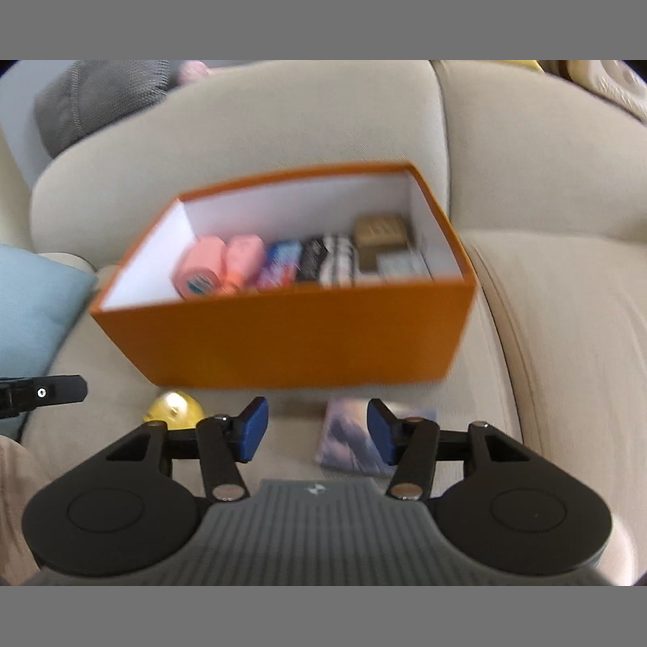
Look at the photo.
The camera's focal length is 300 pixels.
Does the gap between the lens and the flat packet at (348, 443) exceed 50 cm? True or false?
False
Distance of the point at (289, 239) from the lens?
36.5 cm
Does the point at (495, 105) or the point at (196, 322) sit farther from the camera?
The point at (495, 105)
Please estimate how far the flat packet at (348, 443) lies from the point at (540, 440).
16.8 cm
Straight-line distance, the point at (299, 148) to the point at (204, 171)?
15.4 cm
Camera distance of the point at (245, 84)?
32.6 cm
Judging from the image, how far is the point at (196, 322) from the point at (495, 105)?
48.3 cm
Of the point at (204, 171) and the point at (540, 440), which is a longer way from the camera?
The point at (204, 171)
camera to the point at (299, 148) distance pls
36.9 cm
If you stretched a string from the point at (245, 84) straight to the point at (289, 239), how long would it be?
26.9 cm
